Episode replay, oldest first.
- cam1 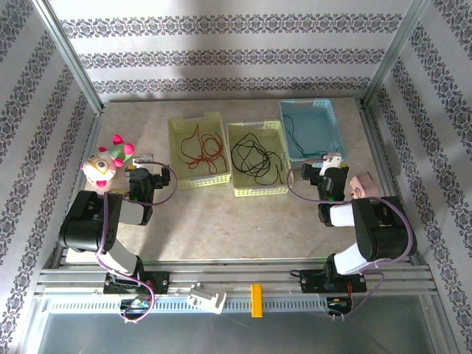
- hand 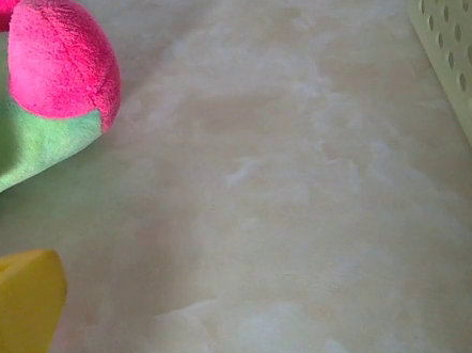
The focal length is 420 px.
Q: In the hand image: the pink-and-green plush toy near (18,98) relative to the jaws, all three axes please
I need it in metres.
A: Left by 0.092 meters; up by 0.013 meters; forward by 0.071 meters.
